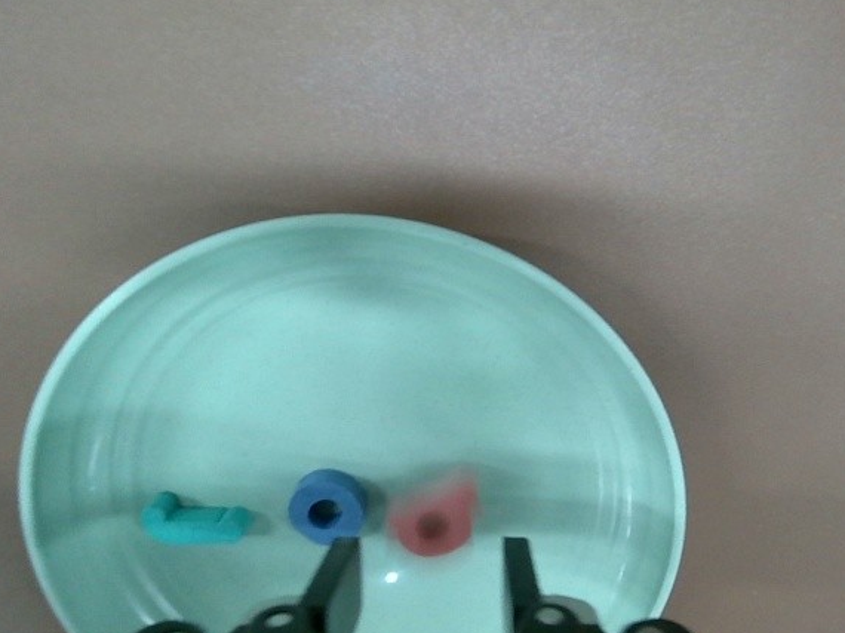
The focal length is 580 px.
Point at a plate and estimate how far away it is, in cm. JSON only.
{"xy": [396, 353], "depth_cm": 17.9}
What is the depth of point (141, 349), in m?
0.17
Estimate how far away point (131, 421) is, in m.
0.18
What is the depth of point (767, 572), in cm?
21.5
